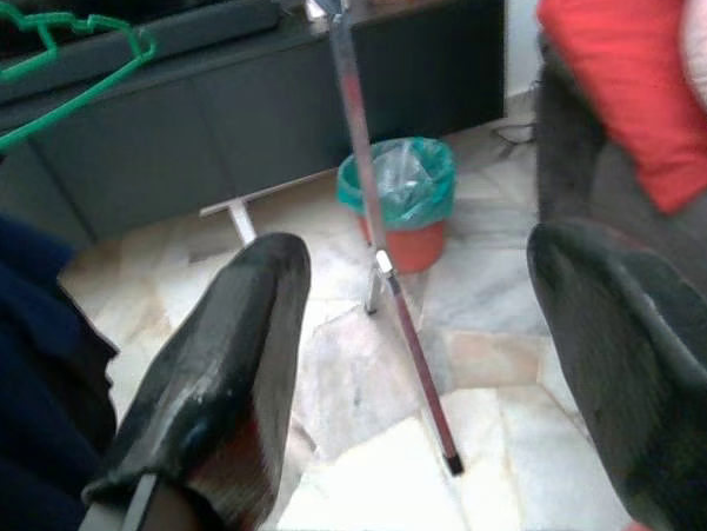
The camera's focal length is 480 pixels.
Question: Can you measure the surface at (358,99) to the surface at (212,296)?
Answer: Roughly 0.560 metres in a straight line.

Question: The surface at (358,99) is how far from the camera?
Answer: Estimated at 0.586 metres.

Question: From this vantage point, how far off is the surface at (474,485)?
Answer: Maybe 0.720 metres.

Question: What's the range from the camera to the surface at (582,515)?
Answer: 0.664 metres or so.

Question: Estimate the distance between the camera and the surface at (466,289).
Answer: Maybe 1.009 metres.

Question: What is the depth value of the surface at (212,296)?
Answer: That's 0.069 metres.

